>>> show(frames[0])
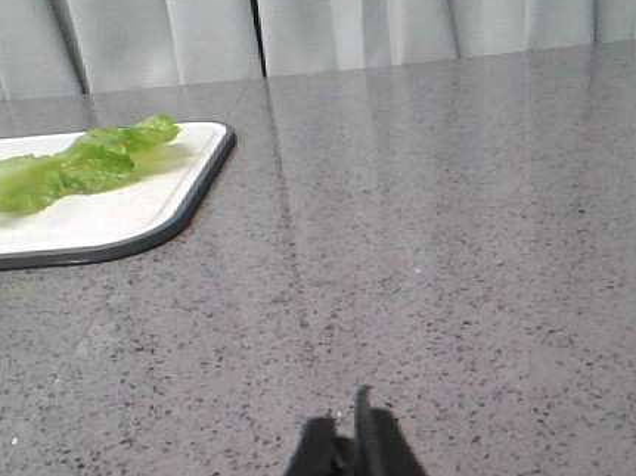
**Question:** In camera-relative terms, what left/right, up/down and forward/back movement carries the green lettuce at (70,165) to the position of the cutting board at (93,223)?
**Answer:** 3.4 centimetres to the right, 4.1 centimetres down and 5.6 centimetres back

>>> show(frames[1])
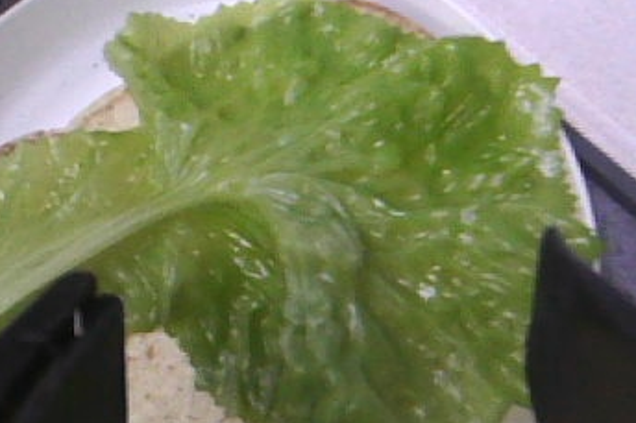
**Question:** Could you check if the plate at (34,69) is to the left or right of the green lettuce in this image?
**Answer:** Left

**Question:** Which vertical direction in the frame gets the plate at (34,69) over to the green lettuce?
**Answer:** Down

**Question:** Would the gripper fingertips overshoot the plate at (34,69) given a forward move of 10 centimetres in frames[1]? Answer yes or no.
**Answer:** No

